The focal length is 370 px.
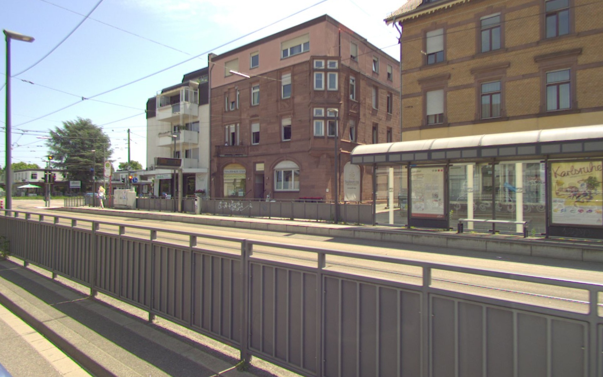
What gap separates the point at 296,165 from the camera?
29405 mm

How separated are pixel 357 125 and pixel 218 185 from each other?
13166 millimetres

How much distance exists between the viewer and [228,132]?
3470cm

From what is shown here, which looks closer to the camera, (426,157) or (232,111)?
(426,157)

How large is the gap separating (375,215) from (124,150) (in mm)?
34517

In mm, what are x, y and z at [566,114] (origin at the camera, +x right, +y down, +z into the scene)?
(13016, -3556, 18892)

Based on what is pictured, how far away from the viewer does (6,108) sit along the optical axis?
757 centimetres

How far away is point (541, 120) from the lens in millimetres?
19560

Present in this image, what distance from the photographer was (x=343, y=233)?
41.9 feet

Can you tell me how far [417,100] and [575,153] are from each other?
14892 mm

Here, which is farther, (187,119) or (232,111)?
(187,119)

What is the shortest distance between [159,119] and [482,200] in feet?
104

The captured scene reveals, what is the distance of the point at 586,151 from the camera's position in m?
9.20

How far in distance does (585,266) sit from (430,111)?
52.4ft

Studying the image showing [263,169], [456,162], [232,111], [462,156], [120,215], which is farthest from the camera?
[232,111]

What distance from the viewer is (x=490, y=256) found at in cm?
980

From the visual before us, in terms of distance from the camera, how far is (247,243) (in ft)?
39.8

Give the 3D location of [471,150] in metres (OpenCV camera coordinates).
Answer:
(4.79, -1.04, 10.75)

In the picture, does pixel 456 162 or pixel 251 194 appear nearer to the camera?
pixel 456 162

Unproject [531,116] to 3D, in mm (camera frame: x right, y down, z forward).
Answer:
(11931, -3668, 19860)

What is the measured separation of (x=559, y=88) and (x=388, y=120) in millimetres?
17567

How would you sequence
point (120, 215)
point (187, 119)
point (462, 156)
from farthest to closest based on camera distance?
point (187, 119) > point (120, 215) > point (462, 156)

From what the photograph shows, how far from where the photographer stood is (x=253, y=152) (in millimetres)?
32588
